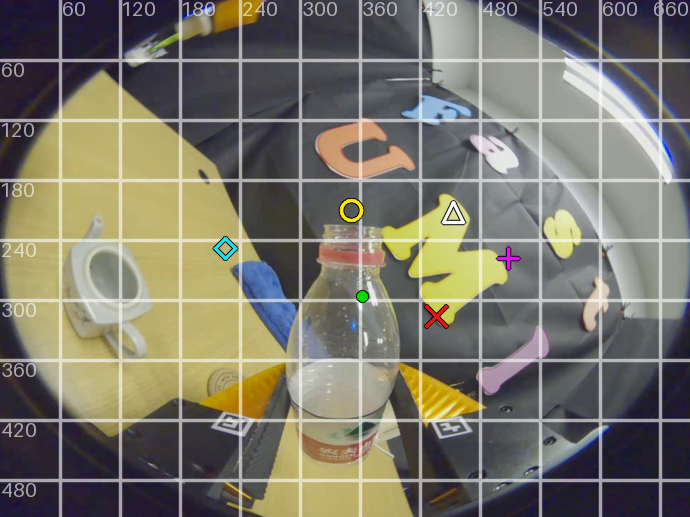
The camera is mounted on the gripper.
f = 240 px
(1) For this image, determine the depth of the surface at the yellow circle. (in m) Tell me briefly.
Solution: About 0.683 metres.
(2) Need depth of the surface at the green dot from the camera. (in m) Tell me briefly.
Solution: 0.106 metres, roughly.
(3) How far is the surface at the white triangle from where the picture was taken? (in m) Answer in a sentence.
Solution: It's 0.677 metres away.
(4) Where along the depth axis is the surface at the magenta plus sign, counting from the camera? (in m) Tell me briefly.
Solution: Roughly 0.620 metres.
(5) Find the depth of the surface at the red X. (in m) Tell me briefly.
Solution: Roughly 0.590 metres.
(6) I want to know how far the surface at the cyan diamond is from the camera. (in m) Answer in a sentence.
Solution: I'd estimate 0.493 metres.
